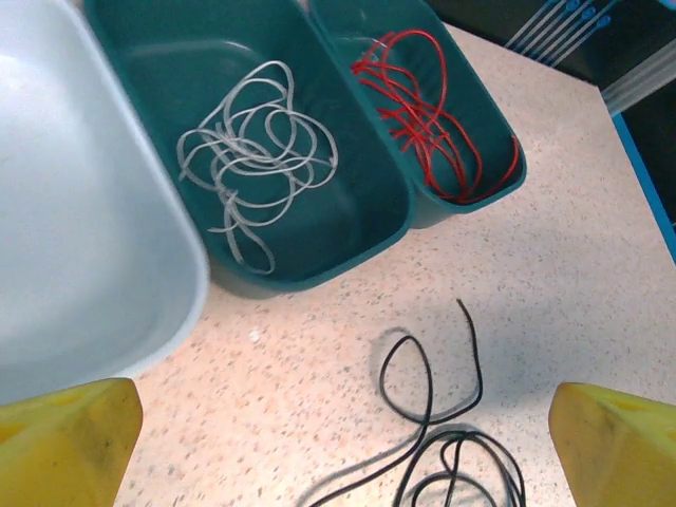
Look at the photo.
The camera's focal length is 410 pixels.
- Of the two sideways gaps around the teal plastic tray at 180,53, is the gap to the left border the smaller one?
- yes
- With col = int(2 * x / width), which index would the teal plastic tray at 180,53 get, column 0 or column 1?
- column 0
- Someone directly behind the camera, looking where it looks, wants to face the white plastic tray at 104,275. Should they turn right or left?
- left
